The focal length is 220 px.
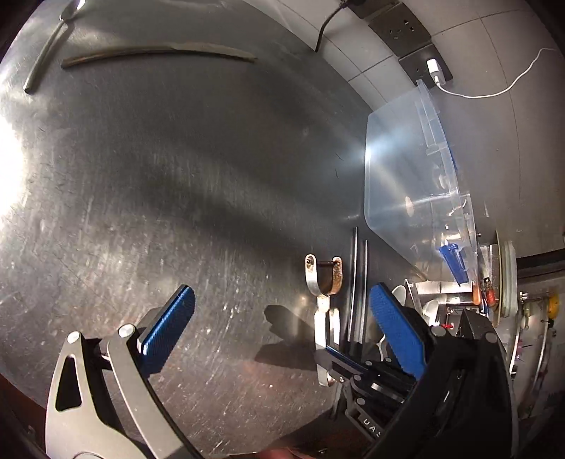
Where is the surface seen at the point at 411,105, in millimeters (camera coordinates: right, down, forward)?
(199, -188, 252)

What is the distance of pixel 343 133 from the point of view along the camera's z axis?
0.957 feet

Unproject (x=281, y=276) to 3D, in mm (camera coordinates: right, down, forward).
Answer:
(-2, 44, 188)

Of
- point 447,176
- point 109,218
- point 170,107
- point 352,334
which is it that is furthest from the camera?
point 352,334

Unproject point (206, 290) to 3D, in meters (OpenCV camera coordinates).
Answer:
(-0.056, 0.046, 0.146)

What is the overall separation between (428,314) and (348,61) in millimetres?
574

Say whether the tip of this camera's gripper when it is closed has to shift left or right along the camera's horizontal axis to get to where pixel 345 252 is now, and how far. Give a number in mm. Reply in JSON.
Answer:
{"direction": "right", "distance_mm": 74}

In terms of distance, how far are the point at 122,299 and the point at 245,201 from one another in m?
0.124

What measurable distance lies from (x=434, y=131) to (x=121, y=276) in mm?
340

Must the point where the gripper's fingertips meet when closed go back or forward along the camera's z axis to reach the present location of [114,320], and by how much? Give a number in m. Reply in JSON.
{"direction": "back", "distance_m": 0.030}

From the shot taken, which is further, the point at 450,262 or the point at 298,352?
the point at 450,262

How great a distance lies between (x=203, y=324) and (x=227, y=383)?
5.8 cm

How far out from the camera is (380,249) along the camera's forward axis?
30.3cm

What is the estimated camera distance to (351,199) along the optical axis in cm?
27.4

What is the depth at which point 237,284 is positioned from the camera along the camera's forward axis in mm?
162

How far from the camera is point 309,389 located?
0.185m

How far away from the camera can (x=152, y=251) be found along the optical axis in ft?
0.415

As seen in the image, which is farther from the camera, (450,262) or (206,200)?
(450,262)

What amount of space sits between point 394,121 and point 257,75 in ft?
0.708

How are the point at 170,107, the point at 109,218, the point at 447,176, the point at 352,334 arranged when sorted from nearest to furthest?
1. the point at 109,218
2. the point at 170,107
3. the point at 447,176
4. the point at 352,334

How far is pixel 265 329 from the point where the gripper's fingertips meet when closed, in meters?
0.067

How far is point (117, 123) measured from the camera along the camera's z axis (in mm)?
115

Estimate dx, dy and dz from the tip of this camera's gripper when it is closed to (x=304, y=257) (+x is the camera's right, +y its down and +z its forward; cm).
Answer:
(2.1, -0.5, 7.8)

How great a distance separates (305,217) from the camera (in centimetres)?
21.7

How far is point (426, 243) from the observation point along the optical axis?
10.45 inches

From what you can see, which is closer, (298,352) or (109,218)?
(109,218)

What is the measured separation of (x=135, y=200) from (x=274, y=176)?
0.125 metres
